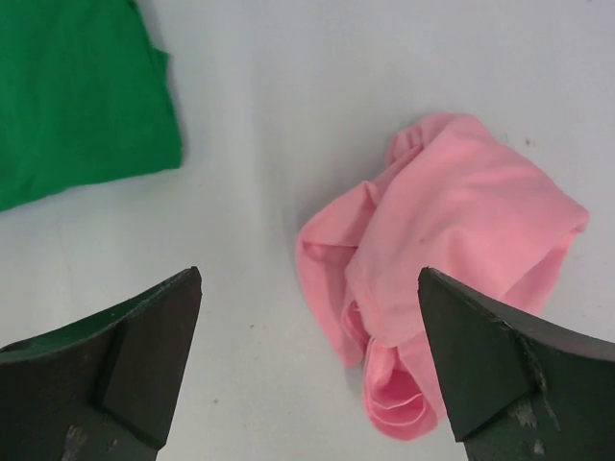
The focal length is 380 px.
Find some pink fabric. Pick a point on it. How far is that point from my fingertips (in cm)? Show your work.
Where the fingertips would meet: at (308, 276), depth: about 14.9 cm
Pink fabric: at (457, 206), depth: about 27.3 cm
Ahead = object depth - fingertip depth = 27.3 - 14.9 = 12.4 cm
Right of the fingertips: about 10.7 cm
Down from the fingertips: about -3.7 cm
Straight-line distance = sqrt(ahead^2 + right^2 + down^2) = sqrt(12.4^2 + 10.7^2 + (-3.7)^2) = 16.8 cm
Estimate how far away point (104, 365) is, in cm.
8.0
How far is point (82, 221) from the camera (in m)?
0.391
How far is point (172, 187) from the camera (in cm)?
39.1
